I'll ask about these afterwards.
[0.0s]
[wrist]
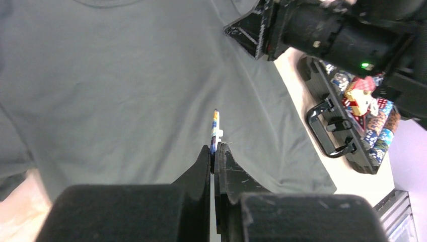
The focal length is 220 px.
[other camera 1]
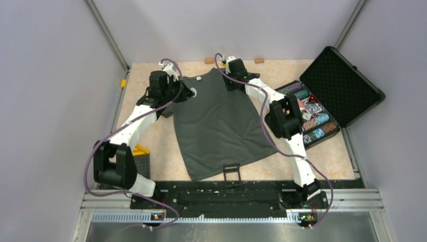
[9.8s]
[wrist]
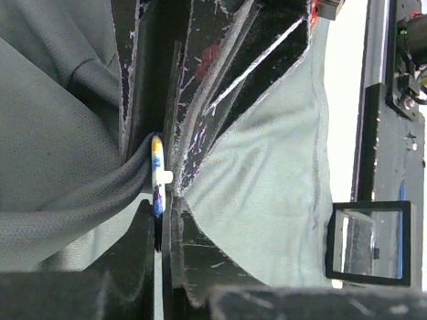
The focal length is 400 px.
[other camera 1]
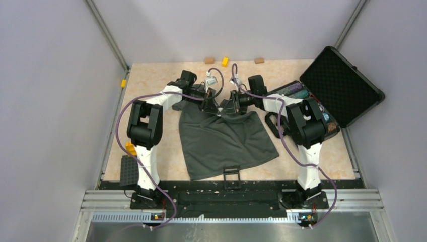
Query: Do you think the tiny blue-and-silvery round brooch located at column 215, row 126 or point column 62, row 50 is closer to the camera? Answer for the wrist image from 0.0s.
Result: tiny blue-and-silvery round brooch located at column 215, row 126
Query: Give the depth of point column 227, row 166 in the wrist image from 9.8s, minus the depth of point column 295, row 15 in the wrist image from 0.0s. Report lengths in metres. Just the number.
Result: 0.052
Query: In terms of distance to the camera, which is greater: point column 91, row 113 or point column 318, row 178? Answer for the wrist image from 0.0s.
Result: point column 318, row 178
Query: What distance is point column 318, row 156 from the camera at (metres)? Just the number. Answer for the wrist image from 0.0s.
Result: 0.479
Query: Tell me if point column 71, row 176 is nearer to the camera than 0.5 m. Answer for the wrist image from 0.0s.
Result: yes
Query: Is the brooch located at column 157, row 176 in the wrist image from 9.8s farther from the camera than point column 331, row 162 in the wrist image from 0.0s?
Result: no
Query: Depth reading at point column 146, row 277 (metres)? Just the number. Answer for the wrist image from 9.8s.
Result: 0.076
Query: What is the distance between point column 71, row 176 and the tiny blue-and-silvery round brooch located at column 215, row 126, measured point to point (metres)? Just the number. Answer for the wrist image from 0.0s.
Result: 0.215
